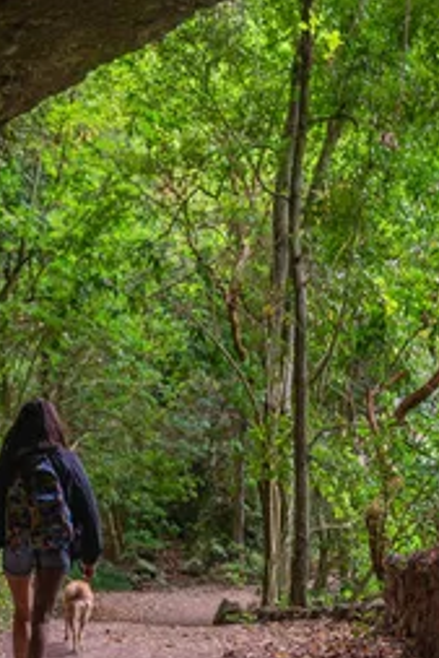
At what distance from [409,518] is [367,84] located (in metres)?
5.38

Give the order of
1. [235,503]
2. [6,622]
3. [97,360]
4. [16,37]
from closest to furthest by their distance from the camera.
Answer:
[16,37] < [6,622] < [97,360] < [235,503]

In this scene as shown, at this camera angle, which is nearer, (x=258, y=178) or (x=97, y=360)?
(x=258, y=178)

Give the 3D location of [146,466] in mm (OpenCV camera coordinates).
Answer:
(-1495, 2821, 26619)

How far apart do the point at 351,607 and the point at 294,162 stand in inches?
211

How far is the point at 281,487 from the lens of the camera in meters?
17.6

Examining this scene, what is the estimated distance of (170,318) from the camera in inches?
960

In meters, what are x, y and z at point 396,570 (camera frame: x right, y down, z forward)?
(1.58, 2.15, 11.46)

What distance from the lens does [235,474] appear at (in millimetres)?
28884

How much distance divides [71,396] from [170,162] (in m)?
8.23

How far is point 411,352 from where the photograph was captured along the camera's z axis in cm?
1638

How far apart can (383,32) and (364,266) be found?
2717 mm

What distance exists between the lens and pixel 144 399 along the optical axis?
2580cm

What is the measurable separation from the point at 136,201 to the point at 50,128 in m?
1.52

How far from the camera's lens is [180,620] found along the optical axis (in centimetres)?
1785

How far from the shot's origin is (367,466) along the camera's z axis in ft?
49.2

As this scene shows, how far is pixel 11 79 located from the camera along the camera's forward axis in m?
12.7

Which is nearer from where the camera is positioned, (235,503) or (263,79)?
(263,79)

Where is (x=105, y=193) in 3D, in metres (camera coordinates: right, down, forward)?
(-1.59, -1.85, 18.53)

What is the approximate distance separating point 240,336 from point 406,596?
891cm

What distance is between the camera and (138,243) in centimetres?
1931

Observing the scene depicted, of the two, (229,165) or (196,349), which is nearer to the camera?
(229,165)

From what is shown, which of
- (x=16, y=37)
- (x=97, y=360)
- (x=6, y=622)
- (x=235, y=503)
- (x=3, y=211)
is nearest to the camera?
(x=16, y=37)
